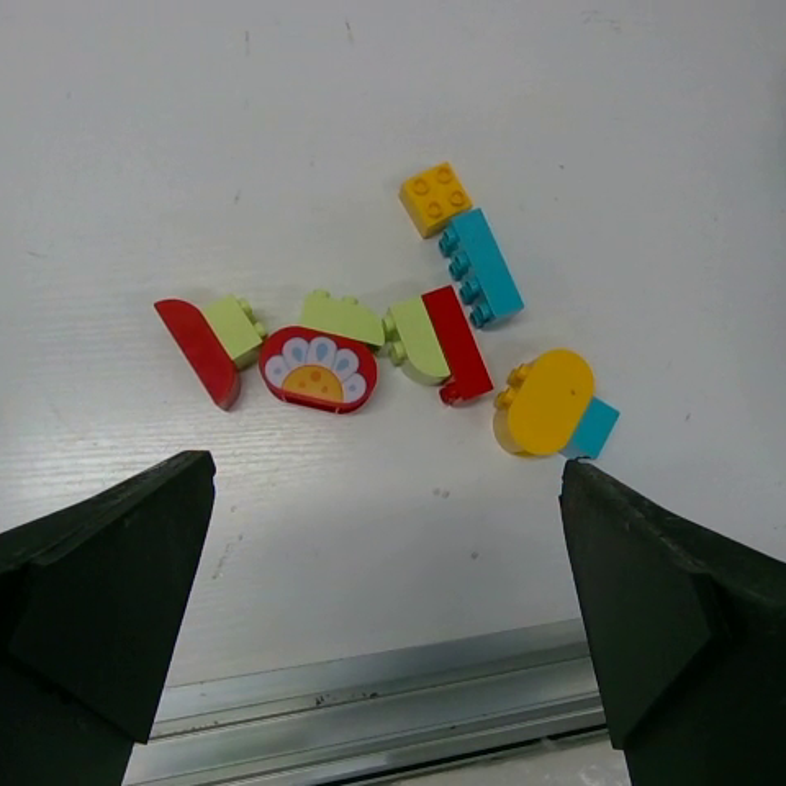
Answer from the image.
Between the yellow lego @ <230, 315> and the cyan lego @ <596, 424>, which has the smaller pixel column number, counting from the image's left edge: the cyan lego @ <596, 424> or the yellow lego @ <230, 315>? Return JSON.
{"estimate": "the yellow lego"}

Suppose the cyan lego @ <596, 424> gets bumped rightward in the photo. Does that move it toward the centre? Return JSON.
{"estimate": "no"}

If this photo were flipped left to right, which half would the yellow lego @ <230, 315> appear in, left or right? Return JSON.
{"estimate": "right"}

